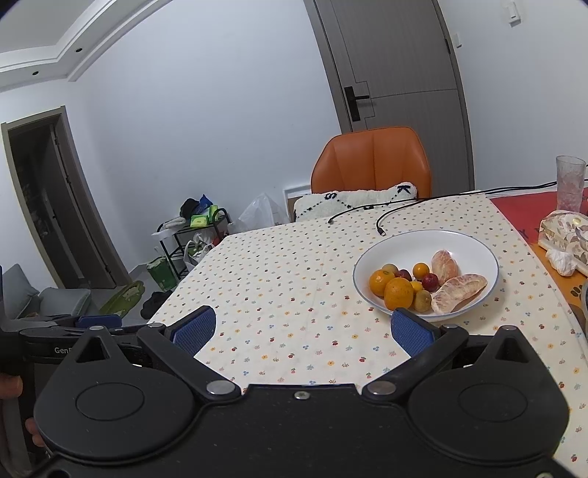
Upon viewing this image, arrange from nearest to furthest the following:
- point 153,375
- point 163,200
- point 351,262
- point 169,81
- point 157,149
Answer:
point 153,375 → point 351,262 → point 169,81 → point 157,149 → point 163,200

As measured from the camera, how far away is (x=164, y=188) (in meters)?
2.120

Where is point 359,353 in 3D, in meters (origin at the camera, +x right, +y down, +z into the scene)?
(0.067, 0.127, 0.296)

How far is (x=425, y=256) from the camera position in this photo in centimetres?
40.6

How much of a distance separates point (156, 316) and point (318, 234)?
388 mm

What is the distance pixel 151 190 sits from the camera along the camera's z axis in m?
2.146

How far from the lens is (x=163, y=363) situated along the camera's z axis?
6.5 cm

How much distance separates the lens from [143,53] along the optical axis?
157.0cm

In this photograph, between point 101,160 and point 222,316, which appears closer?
point 222,316

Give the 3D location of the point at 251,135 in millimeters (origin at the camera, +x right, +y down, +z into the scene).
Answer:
(-350, -750, 1798)

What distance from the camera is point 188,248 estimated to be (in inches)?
76.26

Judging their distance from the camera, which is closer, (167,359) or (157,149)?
(167,359)

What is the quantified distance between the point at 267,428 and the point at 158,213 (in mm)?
2566

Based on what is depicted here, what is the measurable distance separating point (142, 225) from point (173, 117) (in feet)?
3.657

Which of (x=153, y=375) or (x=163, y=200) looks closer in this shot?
(x=153, y=375)

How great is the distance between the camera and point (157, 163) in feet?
6.616

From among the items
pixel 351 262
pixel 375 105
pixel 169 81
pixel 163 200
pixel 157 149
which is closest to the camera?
pixel 351 262

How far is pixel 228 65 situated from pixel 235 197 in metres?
1.001

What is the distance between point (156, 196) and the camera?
7.117ft

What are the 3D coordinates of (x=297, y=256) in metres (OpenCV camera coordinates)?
(-0.008, 0.025, 0.551)

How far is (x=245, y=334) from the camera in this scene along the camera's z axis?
37.8 centimetres

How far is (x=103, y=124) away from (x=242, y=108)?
4.862 ft

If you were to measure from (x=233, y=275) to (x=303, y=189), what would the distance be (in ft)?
4.650
